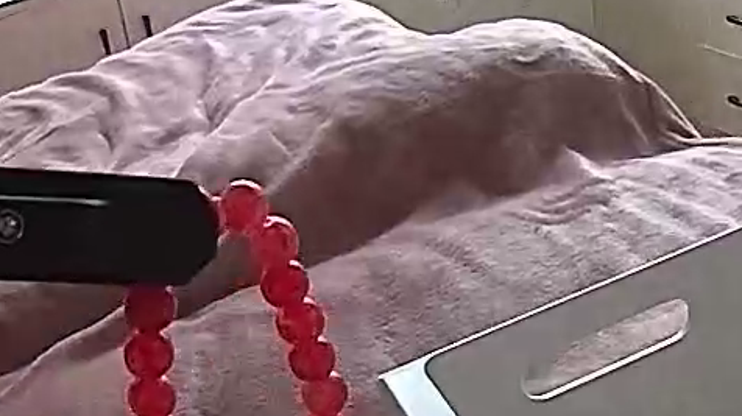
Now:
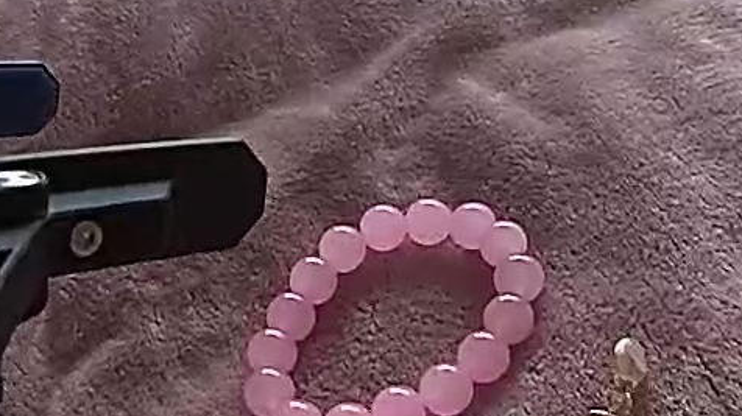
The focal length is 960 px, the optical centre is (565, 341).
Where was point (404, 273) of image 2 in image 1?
out of view
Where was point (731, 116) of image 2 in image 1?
out of view
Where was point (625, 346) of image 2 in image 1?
out of view
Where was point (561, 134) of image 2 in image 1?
out of view
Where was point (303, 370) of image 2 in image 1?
out of view
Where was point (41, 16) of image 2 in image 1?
out of view
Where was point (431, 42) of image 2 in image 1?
out of view
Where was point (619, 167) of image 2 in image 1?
out of view
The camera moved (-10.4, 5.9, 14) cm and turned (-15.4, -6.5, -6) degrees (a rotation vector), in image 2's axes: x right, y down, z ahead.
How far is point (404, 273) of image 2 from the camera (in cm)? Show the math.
Same point in image 1: out of view, so can't triangulate
Depth ≈ 24.2 cm
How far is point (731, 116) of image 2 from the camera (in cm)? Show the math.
Same point in image 1: out of view, so can't triangulate
Depth ≈ 26.4 cm
